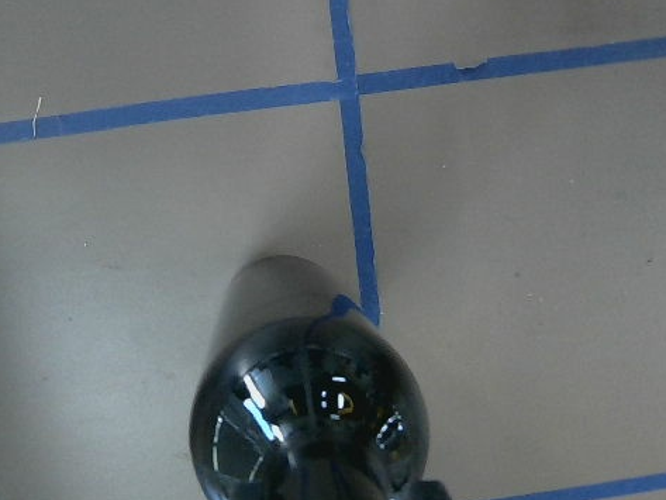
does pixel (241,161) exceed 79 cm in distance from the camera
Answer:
No
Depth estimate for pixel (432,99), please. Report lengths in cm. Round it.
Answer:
It's roughly 33 cm from the lens.
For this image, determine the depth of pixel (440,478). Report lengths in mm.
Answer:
Maybe 365 mm.
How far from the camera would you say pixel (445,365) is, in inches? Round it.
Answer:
Around 14 in.
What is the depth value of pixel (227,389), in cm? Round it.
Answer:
That's 19 cm.
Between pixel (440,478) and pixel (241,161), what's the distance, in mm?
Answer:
About 206 mm apart.
